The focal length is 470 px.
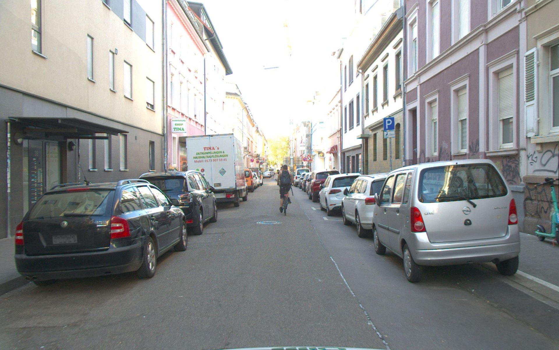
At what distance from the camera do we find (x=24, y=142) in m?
11.5

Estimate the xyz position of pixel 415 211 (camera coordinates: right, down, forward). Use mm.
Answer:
(1846, 530, 6616)

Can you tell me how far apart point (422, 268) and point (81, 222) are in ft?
15.5

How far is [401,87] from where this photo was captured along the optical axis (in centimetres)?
2175

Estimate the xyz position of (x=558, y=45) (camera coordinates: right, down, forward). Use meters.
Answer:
(5.89, -2.59, 10.09)

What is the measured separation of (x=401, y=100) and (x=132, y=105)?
476 inches

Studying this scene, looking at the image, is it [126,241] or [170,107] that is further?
[170,107]

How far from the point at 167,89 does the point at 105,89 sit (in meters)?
9.20

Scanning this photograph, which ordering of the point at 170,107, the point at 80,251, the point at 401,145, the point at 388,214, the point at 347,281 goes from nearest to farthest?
the point at 80,251, the point at 347,281, the point at 388,214, the point at 401,145, the point at 170,107

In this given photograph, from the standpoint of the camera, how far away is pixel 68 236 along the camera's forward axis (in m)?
6.16

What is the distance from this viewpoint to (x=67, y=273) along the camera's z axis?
20.1 feet

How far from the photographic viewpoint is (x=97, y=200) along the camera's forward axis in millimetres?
6662

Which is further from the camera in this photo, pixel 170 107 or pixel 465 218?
pixel 170 107

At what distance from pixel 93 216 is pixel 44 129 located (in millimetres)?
6370

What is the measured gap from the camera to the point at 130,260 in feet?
20.7

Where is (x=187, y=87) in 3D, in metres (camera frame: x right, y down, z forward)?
(-6.56, -5.49, 31.98)

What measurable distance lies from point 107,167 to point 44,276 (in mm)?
11662

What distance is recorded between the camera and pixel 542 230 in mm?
9405

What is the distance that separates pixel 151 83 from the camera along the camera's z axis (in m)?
23.2

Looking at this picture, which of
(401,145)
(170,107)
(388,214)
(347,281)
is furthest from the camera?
(170,107)

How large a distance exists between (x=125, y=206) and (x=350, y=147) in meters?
30.9

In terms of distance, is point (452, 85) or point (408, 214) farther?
point (452, 85)

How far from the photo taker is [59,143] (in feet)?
44.4
